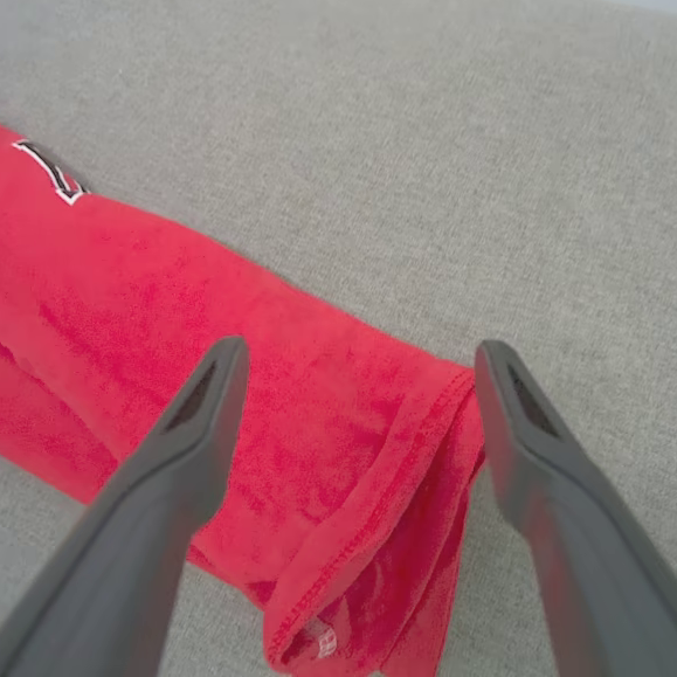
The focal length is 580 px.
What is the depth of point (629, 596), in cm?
6.2
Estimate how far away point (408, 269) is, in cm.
26.5
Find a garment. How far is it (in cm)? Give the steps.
Pixel: (108, 302)
Edge pixels: (53, 486), (200, 234)
Apparent size = √((200 - 53)² + (486 - 234)²) = 292 px
True size ≈ 12.0 cm
Distance = focal length × true size / apparent size = 580 × 12.0 / 292 = 23.8 cm
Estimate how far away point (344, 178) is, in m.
0.294
